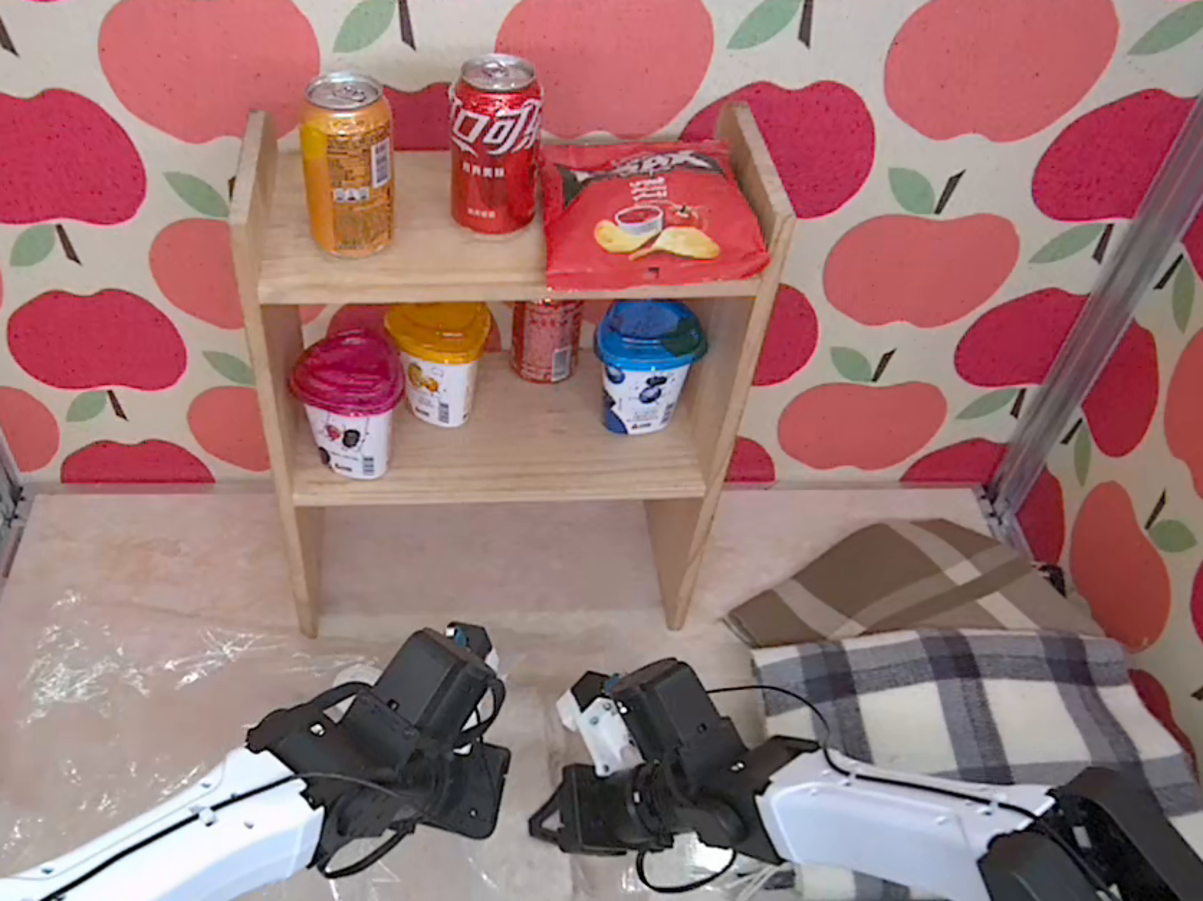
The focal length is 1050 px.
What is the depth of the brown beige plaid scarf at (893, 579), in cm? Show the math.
Physical size ≈ 29.9 cm
Endpoints: (744, 590), (1042, 568)
Size in the image = √((1042 − 744)² + (590 − 568)²) = 299 px
Distance = focal length × physical size ÷ size in the image = 1050 × 29.9 ÷ 299 = 105.0 cm
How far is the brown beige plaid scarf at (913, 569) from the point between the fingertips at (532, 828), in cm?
50.7
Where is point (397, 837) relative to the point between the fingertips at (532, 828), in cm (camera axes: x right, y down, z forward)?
-10.9, -3.6, -18.1
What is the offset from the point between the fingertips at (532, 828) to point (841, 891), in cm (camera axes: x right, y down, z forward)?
24.8, 3.9, -5.4
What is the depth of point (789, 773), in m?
0.669
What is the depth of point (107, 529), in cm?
120.3
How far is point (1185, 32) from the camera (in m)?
0.878
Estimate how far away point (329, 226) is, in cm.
76.7
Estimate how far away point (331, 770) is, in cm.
58.3
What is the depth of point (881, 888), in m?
0.853
